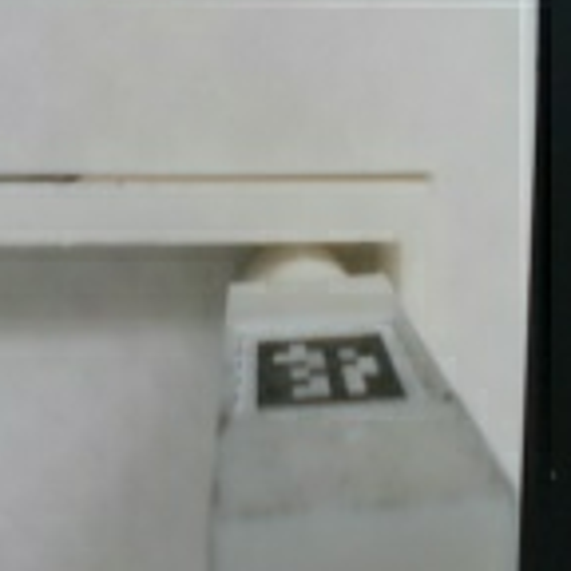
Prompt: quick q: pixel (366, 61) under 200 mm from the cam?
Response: yes

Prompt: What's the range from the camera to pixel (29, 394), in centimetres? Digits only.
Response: 15.4

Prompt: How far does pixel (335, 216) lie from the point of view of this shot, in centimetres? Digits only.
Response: 12.7

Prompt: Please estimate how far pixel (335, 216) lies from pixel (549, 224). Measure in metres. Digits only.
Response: 0.065

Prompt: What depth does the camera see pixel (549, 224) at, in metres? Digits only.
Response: 0.158

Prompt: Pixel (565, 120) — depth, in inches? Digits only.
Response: 6.1

